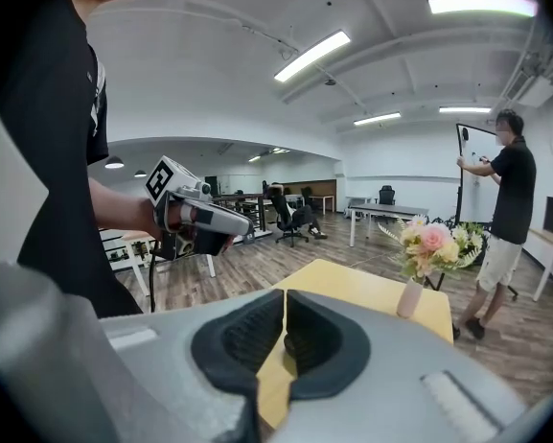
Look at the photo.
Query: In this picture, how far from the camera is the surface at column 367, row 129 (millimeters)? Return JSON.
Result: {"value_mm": 4160}
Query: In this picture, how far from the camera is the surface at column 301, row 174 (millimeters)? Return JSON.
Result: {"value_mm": 6097}
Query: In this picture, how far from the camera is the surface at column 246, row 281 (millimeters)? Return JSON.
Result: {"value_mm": 1831}
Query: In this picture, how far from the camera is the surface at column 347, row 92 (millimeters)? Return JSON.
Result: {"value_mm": 2667}
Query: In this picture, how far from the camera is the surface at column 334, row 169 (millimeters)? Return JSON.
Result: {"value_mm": 5620}
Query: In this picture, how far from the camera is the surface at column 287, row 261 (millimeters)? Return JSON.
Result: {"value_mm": 2312}
